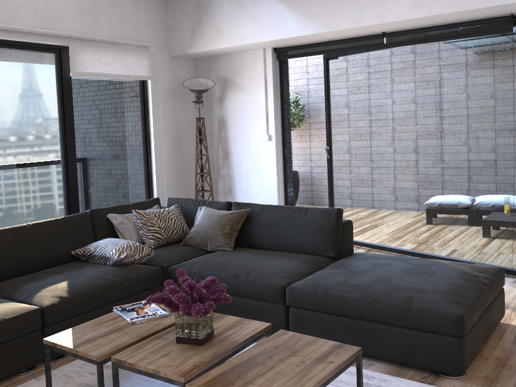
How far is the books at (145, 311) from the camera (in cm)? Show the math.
Edge pixels: (113, 308), (170, 313)
True size ~ 29.7 cm
Size in pixels = sqrt((170 - 113)**2 + (313 - 308)**2) = 57 px
Focal length ~ 550 px
Depth = focal length * true size / size in pixels = 550 * 29.7 / 57 = 286.6 cm
